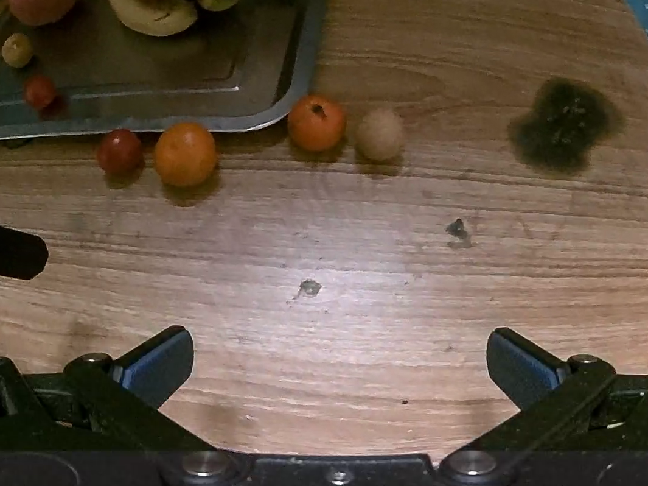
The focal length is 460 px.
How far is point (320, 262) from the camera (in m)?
0.211
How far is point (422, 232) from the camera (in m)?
0.216
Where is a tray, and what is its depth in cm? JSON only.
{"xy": [238, 70], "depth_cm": 27.2}
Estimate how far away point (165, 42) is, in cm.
29.0
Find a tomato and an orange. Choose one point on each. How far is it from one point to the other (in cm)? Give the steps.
Tomato: at (120, 150), depth: about 22.3 cm
Orange: at (187, 147), depth: about 21.2 cm
Difference across the image: about 4.4 cm
Depth difference = 22.3 - 21.2 = 1.1 cm
Total distance = sqrt(difference across the image^2 + depth difference^2) = sqrt(4.4^2 + 1.1^2) = 4.5 cm
